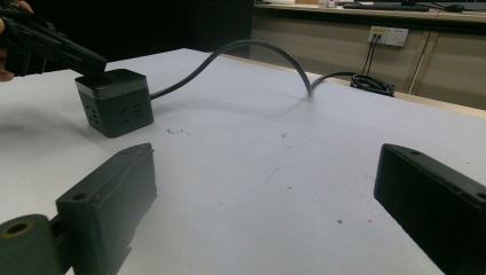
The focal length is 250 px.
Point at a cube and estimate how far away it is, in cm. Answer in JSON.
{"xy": [118, 103], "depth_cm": 25.9}
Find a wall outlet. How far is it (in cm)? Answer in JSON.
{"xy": [384, 36], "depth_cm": 122.1}
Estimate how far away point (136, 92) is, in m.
0.27
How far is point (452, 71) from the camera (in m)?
1.16
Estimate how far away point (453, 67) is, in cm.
114.6
